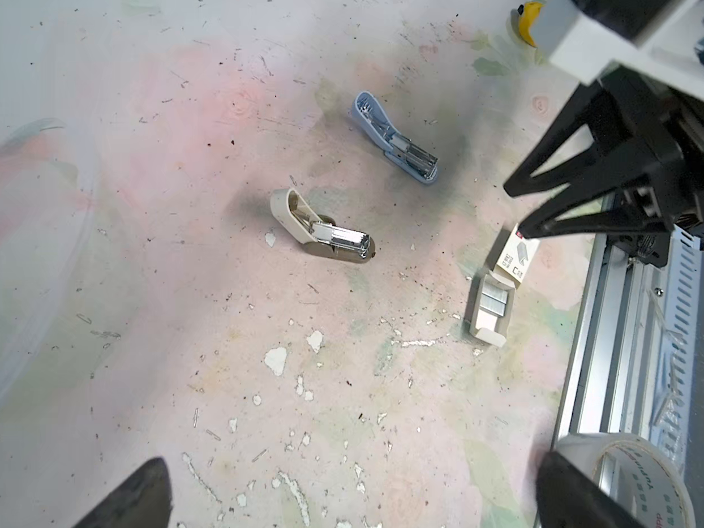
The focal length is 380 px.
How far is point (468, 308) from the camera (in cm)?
36.5
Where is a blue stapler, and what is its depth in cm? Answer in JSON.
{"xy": [405, 153], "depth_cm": 39.4}
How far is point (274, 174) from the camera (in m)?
0.369
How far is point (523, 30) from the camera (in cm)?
51.1
